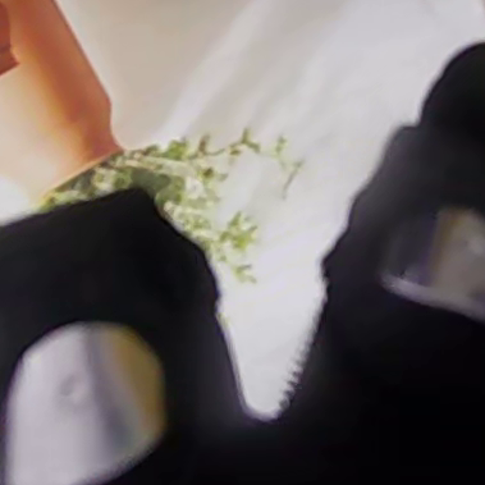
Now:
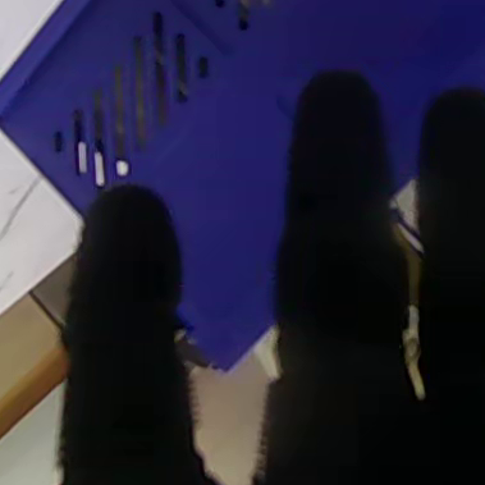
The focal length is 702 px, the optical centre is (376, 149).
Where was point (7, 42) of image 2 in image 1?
out of view
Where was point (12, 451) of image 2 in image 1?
out of view
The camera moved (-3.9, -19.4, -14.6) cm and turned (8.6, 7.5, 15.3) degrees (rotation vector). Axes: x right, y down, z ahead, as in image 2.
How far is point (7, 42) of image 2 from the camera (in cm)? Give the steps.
Match in image 1: out of view, so can't triangulate
Depth ≈ 25.7 cm
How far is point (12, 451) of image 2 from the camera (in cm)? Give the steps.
Match in image 1: out of view, so can't triangulate
Depth ≈ 47.7 cm
